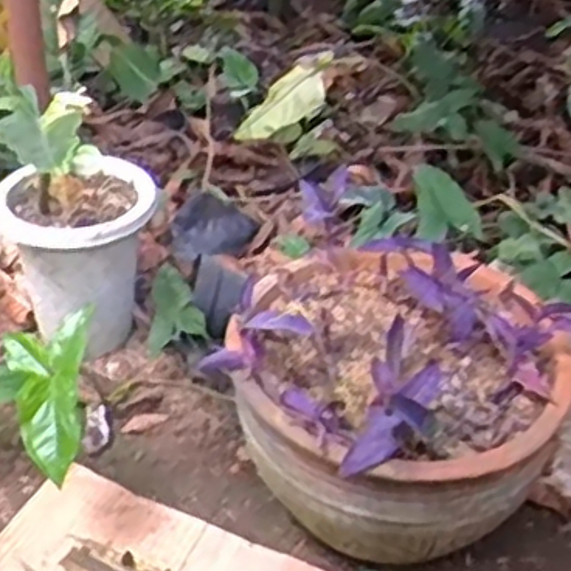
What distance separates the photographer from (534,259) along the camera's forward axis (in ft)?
4.29

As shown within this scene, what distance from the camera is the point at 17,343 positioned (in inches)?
37.19

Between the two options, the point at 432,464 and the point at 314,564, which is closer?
the point at 432,464

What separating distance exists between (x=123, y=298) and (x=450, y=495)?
53.3 cm

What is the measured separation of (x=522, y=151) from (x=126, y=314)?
82.5 cm

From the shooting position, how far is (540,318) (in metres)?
0.92

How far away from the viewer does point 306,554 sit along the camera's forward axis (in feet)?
3.28

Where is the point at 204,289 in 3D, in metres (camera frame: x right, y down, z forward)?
(-0.105, 0.005, 1.192)

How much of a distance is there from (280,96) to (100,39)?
35.7 centimetres

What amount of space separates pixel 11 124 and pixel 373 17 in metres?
1.36

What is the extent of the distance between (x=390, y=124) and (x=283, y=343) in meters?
0.82

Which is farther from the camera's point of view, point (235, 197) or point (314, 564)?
point (235, 197)

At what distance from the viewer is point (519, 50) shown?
6.381 feet

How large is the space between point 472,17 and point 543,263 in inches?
30.93

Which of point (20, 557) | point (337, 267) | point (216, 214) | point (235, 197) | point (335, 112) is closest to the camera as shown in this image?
point (20, 557)

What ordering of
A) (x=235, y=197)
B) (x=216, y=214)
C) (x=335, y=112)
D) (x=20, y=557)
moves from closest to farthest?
(x=20, y=557), (x=216, y=214), (x=235, y=197), (x=335, y=112)

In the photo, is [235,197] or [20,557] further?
[235,197]

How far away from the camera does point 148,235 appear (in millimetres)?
1373

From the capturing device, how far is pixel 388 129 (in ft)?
5.52

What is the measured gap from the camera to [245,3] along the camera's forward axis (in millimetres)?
2155

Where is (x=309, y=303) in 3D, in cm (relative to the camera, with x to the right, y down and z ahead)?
(2.6, 1.9, 101.2)

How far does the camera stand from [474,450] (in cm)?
85.7

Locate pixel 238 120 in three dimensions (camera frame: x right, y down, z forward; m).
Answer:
(-0.088, -0.308, 1.708)
